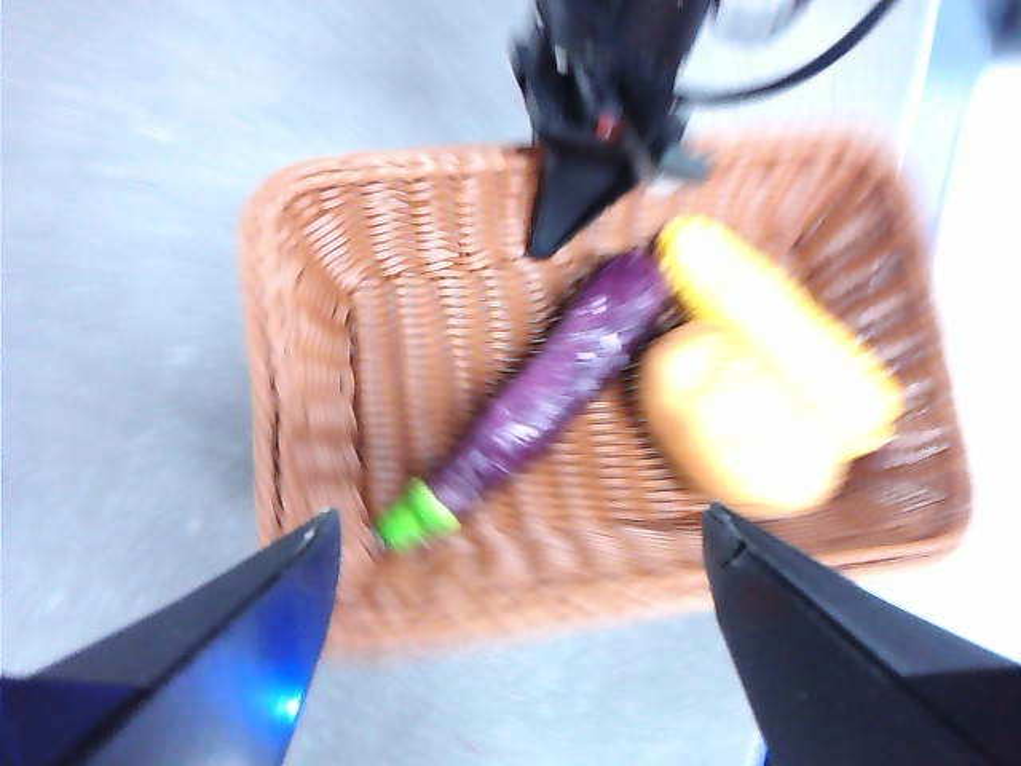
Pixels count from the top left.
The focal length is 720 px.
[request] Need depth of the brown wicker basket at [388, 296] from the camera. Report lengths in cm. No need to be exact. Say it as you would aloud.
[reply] forty-one centimetres
